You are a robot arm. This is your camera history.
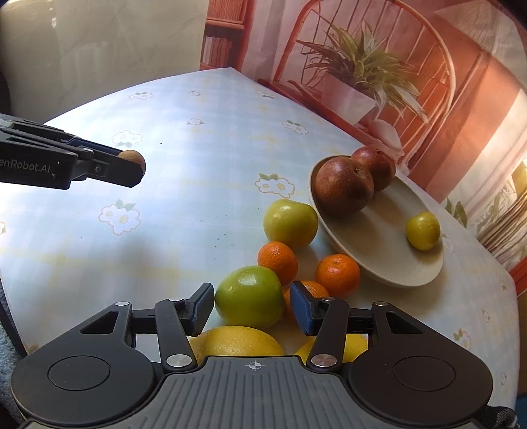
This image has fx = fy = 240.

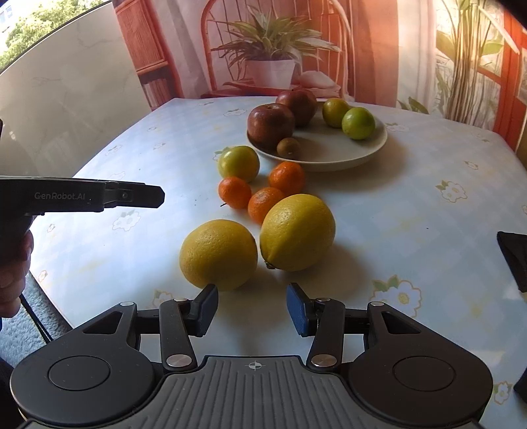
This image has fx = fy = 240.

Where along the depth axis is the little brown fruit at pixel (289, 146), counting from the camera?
292 mm
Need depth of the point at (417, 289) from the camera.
171 mm
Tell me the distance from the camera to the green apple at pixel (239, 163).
267 mm
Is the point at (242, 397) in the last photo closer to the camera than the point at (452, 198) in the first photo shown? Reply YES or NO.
YES
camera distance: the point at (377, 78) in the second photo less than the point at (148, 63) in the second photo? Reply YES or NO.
YES
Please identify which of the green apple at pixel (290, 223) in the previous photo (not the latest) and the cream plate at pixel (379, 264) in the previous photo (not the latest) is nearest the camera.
the green apple
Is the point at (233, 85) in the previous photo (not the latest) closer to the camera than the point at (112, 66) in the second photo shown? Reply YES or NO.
YES
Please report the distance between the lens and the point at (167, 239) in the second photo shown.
261 mm
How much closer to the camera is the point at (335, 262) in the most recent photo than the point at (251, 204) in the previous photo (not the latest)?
56 mm
